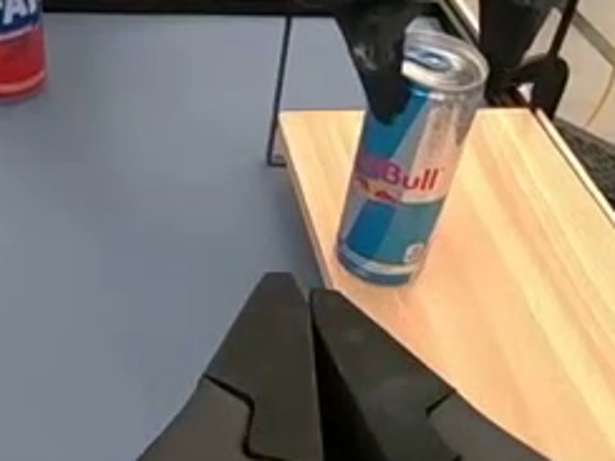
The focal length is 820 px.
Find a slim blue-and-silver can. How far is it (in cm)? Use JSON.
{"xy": [396, 177], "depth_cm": 41.6}
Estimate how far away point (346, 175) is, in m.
0.545
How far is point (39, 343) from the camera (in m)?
0.467
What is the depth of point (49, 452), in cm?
41.4
